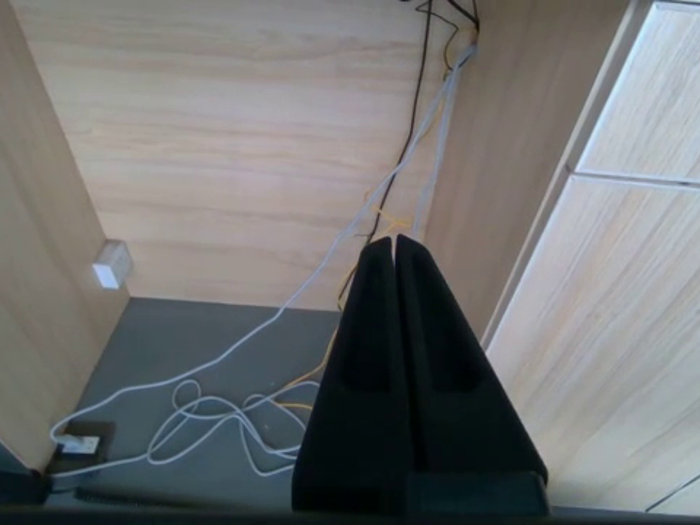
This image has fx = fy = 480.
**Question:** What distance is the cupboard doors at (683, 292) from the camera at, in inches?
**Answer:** 18.8 inches

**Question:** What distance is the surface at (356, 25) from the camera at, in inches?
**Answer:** 30.9 inches

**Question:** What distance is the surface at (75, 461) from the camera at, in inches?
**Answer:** 40.0 inches

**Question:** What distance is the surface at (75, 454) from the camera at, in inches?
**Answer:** 40.4 inches

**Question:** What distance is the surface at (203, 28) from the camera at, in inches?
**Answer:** 31.7 inches

